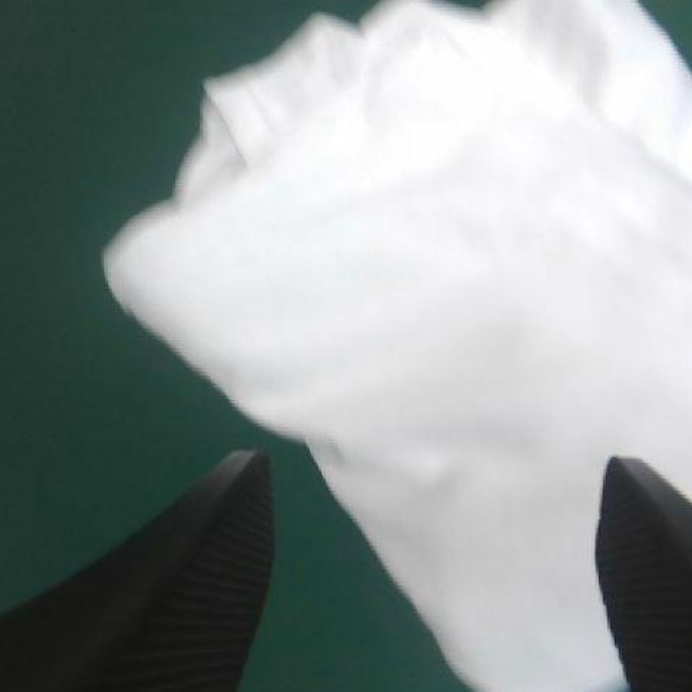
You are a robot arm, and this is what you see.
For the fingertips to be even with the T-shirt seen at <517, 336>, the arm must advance 13.1cm.
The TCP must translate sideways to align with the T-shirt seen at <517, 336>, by 3.0cm to the right.
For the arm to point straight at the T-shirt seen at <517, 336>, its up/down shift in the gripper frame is 2.3cm down.
